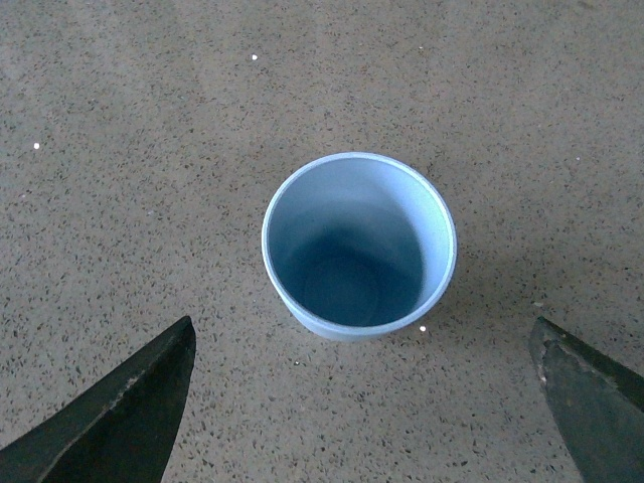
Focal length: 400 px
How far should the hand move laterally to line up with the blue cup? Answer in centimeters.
I need to move sideways to line up with the blue cup, and the move is 1.3 cm to the right.
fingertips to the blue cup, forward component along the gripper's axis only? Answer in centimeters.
Counting only the direction the gripper points, the blue cup is ahead of the jaw tips by 12.8 cm.
